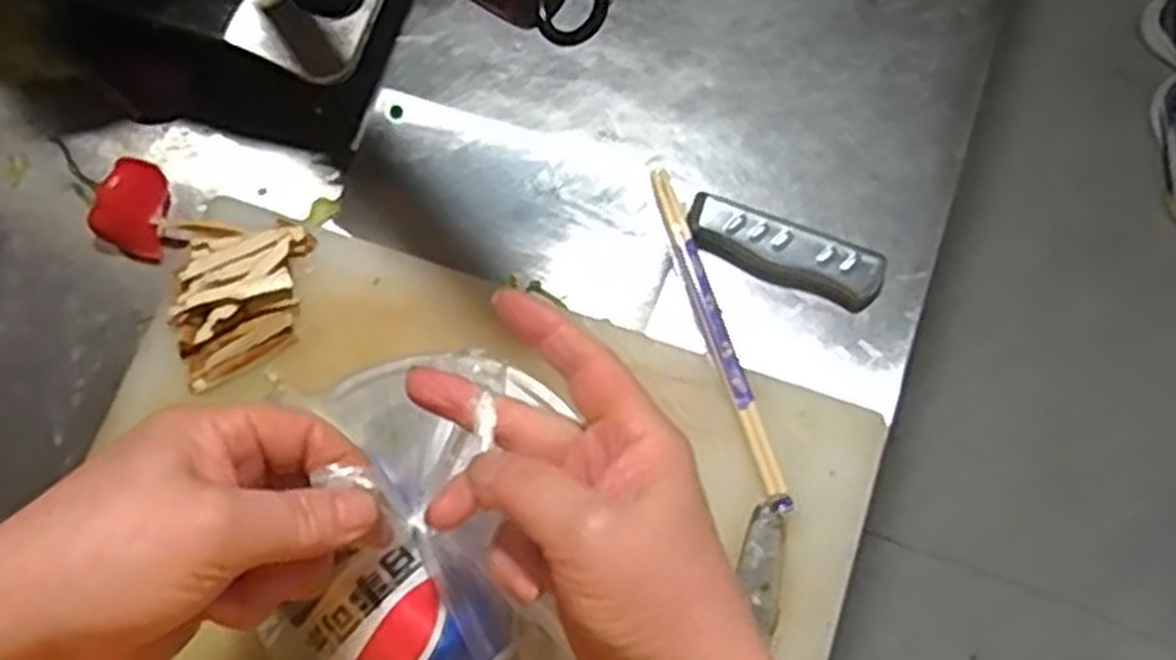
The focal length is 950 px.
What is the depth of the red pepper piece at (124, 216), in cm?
53.0
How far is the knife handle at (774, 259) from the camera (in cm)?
53.3
